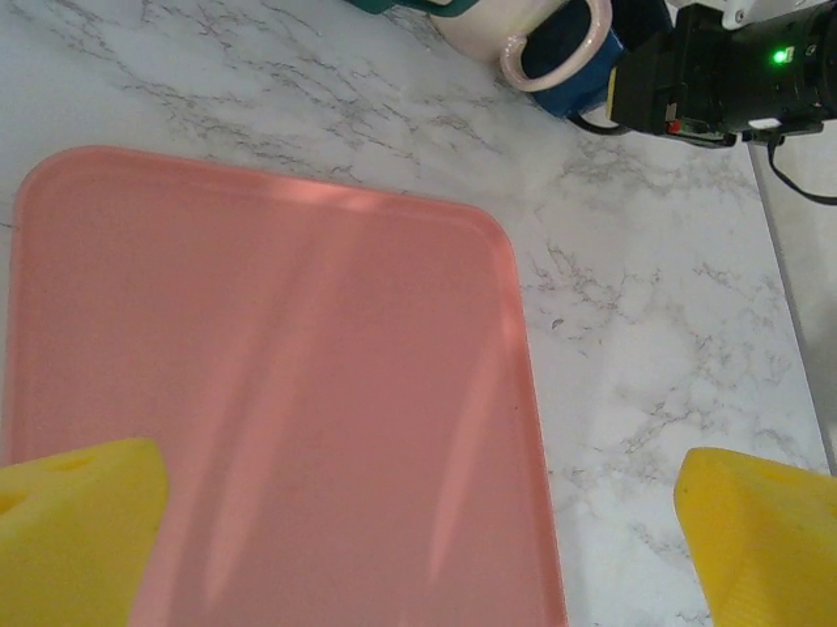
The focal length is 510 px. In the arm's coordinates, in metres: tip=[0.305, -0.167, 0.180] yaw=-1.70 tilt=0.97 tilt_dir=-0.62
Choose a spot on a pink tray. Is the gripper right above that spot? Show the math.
Pink tray: pixel (311, 340)
Going straight down, the gripper lands at: (214, 465)
Offset right in the image: about 0.041 m
Offset up in the image: about 0.063 m
Image right, in the arm's axes = (cos(yaw), sin(yaw)) = (cos(-1.70), sin(-1.70)) = (-0.129, -0.992)
Image up, in the arm's axes = (-sin(yaw), cos(yaw)) = (0.992, -0.129)
Move = offset right * image right + offset up * image up = 0.041 * (-0.129, -0.992) + 0.063 * (0.992, -0.129) = (0.057, -0.049) m
Goal = tip + move = (0.305, -0.167) + (0.057, -0.049) = (0.362, -0.216) m
Length of the move = sqrt(0.057^2 + (-0.049)^2) = 0.075 m
Lined up (within 0.02 m)? 0.075 >= 0.02, so no
